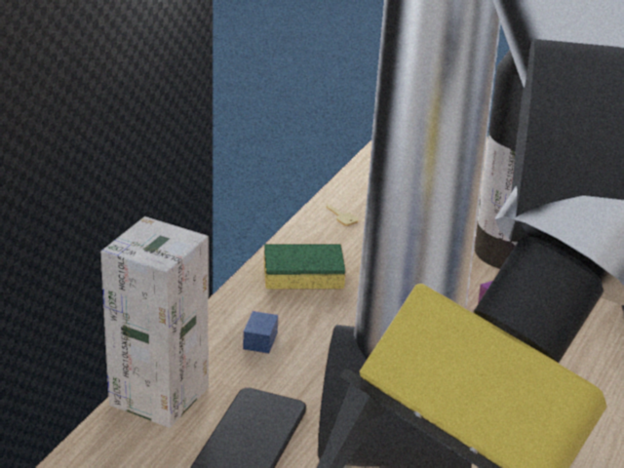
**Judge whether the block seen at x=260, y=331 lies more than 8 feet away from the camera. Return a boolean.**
false

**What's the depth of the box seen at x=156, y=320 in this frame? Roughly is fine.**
4 feet

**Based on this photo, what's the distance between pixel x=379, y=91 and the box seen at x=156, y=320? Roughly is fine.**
1 foot

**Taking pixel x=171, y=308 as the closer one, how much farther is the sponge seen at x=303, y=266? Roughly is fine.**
1 foot

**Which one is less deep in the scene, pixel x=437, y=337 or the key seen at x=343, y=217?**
pixel x=437, y=337

